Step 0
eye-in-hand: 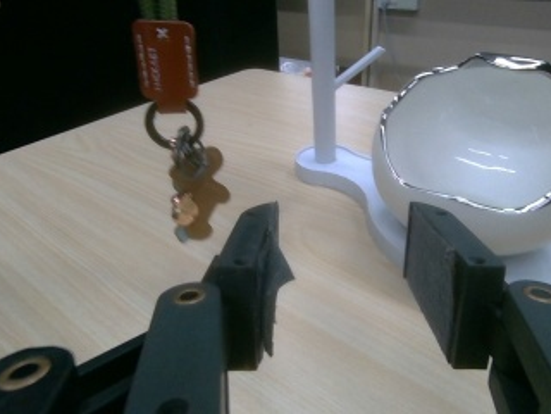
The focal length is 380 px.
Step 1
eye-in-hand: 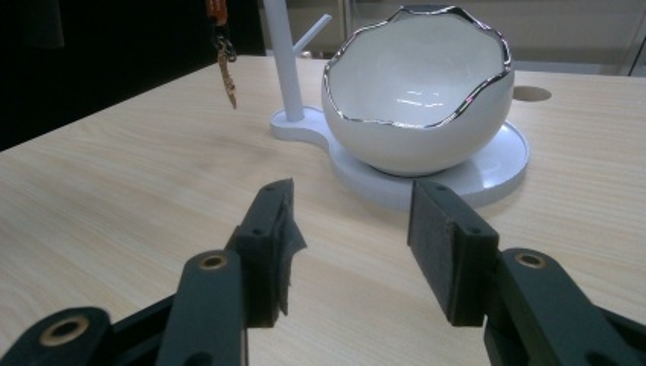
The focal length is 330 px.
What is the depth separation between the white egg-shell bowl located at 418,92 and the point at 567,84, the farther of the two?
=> 113 mm
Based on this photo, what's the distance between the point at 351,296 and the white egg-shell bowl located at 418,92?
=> 185 mm
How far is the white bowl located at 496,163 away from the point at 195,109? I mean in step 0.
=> 209 mm
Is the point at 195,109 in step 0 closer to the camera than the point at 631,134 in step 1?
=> yes
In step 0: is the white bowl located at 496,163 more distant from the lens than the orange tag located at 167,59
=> yes
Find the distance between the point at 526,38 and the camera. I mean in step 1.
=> 1379 mm
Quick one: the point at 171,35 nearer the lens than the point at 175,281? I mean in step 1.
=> no
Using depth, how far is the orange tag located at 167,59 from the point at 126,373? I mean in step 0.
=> 138 mm
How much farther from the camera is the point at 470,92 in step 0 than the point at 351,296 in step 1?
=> 57 mm
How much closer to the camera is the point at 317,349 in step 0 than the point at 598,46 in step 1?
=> 1092 mm
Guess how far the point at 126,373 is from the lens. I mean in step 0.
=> 67 mm
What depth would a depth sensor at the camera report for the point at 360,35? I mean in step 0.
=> 1604 mm
